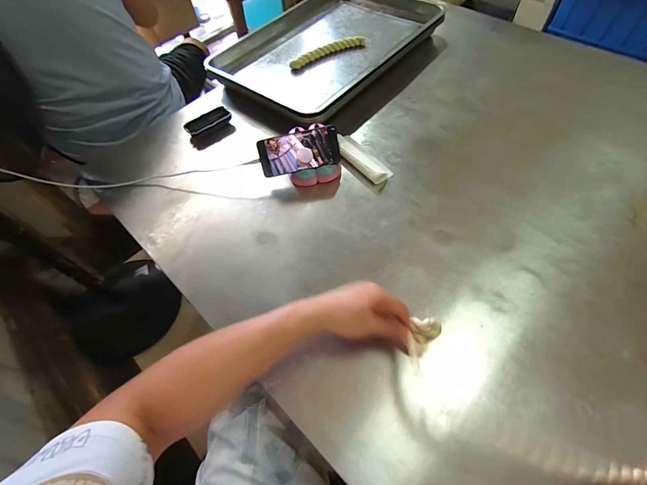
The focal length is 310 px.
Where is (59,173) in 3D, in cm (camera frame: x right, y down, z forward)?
(-118.2, -31.2, 140.1)

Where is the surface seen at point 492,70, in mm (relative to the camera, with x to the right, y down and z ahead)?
(427, -435, 791)

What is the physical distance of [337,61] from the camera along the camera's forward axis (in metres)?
0.838

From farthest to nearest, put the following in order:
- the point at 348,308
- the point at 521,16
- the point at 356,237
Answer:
the point at 521,16 → the point at 356,237 → the point at 348,308

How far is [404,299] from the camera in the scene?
50.1 centimetres

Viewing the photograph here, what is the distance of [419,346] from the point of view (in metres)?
0.446

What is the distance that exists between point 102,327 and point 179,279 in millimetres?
837

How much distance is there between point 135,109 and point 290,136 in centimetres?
53.3

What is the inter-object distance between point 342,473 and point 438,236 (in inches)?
15.25

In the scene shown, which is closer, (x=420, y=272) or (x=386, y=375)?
(x=386, y=375)

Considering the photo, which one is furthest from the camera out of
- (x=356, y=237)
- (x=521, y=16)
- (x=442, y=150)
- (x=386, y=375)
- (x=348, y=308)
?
(x=521, y=16)

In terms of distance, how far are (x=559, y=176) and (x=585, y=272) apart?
0.214 m

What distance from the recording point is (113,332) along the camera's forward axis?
1.134 metres

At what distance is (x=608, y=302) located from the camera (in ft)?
1.561

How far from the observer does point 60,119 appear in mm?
707

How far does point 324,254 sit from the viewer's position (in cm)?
56.5

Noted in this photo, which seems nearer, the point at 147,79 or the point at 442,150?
the point at 442,150

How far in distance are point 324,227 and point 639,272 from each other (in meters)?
0.520

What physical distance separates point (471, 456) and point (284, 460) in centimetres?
27.2

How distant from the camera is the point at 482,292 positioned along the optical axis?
1.638ft

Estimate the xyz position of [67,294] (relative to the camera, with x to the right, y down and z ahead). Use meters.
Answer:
(-0.964, 0.194, 1.177)

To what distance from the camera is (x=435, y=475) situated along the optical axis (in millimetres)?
384
